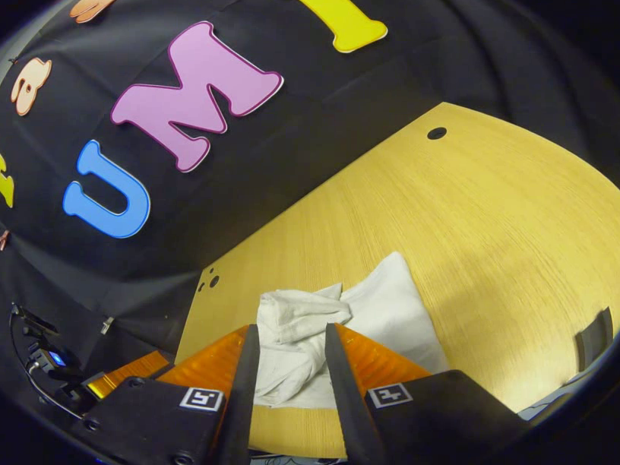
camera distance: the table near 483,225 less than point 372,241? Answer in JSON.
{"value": true}
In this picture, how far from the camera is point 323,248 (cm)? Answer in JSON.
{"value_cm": 55.0}
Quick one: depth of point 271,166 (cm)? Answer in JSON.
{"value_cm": 62.1}
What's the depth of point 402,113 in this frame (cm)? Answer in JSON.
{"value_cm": 55.9}
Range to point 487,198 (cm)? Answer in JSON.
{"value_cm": 32.9}
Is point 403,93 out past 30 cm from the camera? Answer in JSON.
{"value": true}
